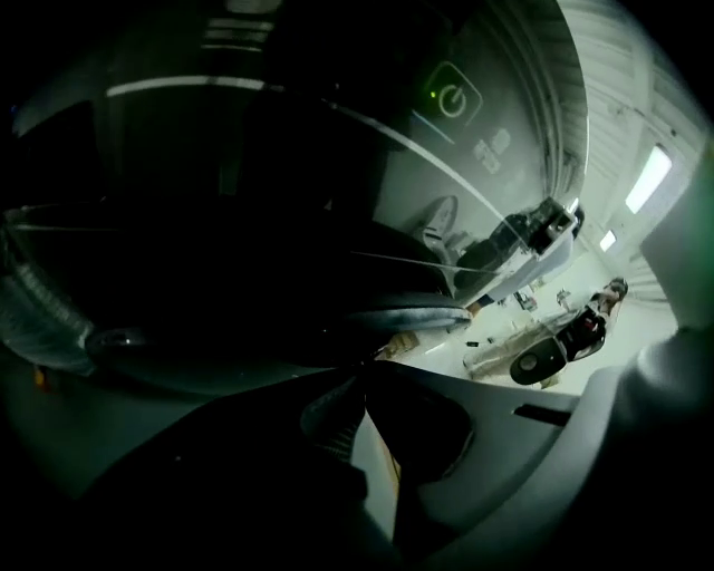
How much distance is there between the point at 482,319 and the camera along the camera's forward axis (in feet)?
6.544

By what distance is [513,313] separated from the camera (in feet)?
8.496

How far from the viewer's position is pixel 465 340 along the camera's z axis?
1.635 meters

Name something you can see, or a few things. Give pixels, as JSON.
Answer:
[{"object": "lit power symbol", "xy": [453, 100]}]

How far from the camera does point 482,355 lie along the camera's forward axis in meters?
1.564
